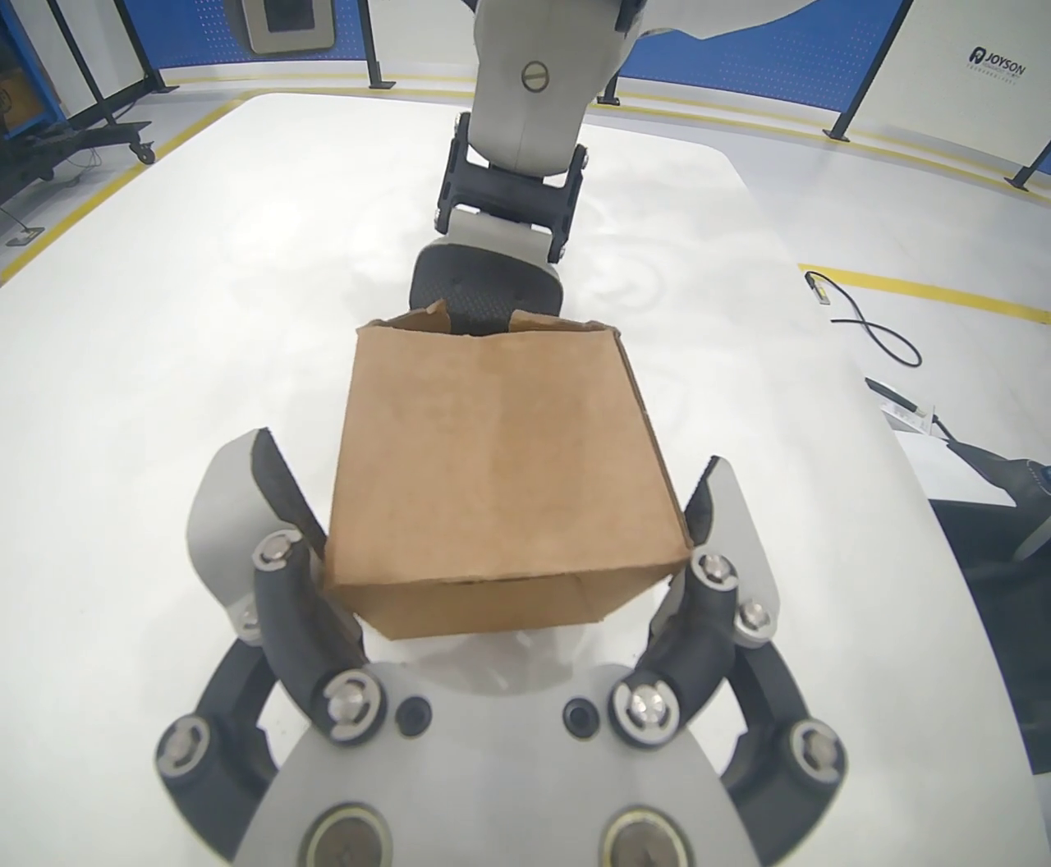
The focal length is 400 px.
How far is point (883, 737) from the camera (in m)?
0.133
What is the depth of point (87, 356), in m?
0.209
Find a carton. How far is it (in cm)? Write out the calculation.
Location: (492, 394)
Endpoints: (335, 485), (663, 460)
Apparent size = sqrt((663 - 335)^2 + (485 - 460)^2) = 329 px
Physical size: about 8.0 cm
Depth = focal length * physical size / apparent size = 400 * 8.0 / 329 = 9.7 cm
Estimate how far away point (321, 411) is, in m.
0.199
